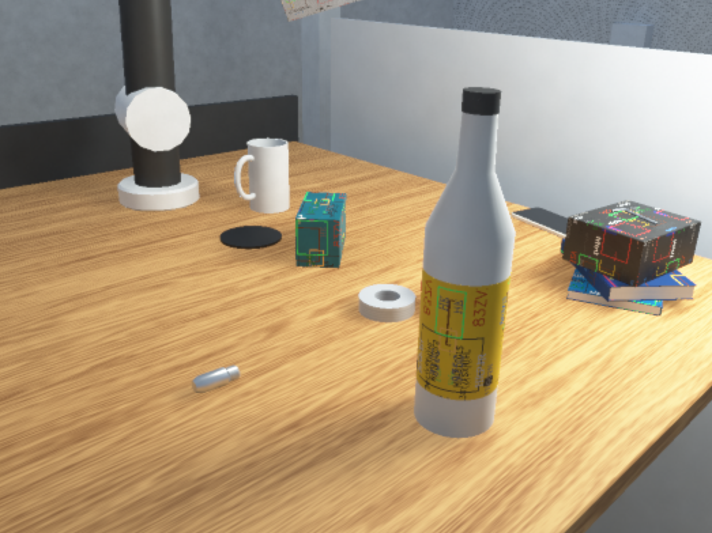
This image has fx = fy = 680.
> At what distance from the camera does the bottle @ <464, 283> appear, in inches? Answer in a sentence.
That's 22 inches.
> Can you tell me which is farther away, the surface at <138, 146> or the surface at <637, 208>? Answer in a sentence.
The surface at <138, 146> is the more distant one.
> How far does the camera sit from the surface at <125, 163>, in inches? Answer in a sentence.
It's roughly 56 inches from the lens.
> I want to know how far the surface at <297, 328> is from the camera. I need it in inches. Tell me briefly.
31 inches.
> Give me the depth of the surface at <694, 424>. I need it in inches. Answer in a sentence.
The surface at <694, 424> sits about 49 inches away.
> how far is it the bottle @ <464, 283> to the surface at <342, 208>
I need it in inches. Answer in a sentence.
The distance is about 18 inches.
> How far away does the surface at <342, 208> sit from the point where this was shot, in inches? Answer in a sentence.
I'd say 39 inches.
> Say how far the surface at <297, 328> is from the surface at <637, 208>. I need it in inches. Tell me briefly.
Estimated: 20 inches.
